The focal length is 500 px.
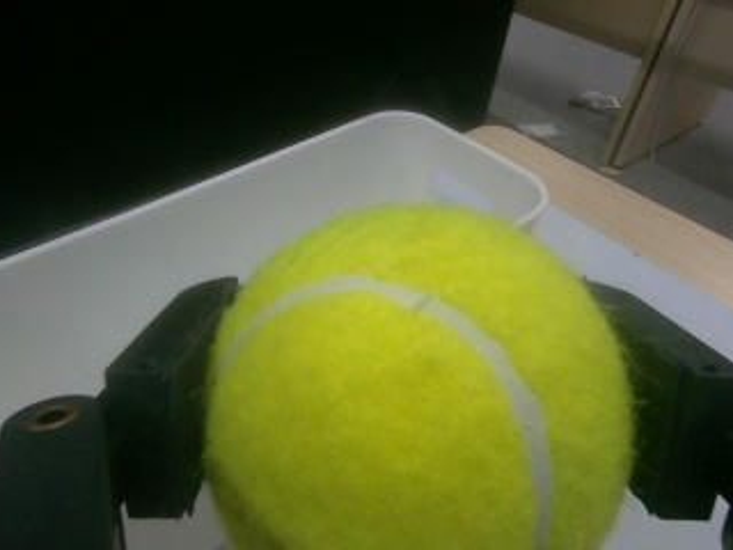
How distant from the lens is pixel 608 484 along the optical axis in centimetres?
5.8

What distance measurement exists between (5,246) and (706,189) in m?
1.902

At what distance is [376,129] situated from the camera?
0.244 meters

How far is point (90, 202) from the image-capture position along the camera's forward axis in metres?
0.993

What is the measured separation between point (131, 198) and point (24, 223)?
20.5cm

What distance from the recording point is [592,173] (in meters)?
0.432

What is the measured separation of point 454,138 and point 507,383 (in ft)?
0.659

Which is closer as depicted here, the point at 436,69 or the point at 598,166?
the point at 436,69

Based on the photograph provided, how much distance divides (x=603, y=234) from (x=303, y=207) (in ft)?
0.703

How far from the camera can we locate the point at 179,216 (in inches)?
7.75

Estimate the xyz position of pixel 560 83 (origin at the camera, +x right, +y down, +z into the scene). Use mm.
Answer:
(813, -805, 2101)

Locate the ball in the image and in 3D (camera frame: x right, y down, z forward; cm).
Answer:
(420, 383), at (0.5, 1.1, 4.9)

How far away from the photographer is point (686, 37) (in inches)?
52.70

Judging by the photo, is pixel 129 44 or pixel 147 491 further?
pixel 129 44

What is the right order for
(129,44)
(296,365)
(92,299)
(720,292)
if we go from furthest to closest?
(129,44), (720,292), (92,299), (296,365)

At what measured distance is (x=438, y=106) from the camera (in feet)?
4.509

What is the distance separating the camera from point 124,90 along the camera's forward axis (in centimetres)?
90.3

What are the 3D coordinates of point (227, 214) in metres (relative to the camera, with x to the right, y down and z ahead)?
(-0.059, -0.026, 0.212)
